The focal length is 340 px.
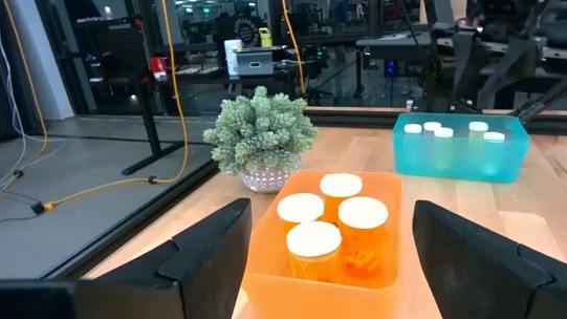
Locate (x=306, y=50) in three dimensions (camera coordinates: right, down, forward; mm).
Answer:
(220, -1017, 3170)

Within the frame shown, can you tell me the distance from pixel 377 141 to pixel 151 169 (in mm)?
2658

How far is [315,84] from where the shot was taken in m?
3.26

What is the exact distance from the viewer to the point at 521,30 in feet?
1.33

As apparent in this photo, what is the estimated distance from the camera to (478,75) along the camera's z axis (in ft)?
1.46

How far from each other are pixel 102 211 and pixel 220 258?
2.58m

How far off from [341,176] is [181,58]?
2589 mm

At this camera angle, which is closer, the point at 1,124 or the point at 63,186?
the point at 63,186

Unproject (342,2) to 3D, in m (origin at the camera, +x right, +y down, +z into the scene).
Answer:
(0.541, -1.439, 3.075)

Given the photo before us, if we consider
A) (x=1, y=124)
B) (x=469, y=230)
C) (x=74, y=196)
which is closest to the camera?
(x=469, y=230)

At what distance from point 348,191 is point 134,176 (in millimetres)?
2836

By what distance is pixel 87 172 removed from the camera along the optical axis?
3031mm

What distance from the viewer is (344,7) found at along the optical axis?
3.08 m

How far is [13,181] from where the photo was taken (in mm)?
2997

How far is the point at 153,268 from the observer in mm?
65

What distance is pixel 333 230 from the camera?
290 millimetres

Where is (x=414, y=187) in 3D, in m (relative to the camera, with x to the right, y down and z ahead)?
(0.192, 0.041, 0.486)

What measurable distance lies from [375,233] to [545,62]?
32.4 centimetres

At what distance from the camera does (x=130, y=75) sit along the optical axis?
2.48 meters

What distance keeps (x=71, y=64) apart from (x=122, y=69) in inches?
74.34

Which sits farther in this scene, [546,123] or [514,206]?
[546,123]

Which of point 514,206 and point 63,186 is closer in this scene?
point 514,206

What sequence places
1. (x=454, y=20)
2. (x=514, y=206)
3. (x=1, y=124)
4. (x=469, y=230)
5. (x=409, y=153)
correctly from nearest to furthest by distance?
1. (x=469, y=230)
2. (x=514, y=206)
3. (x=409, y=153)
4. (x=454, y=20)
5. (x=1, y=124)
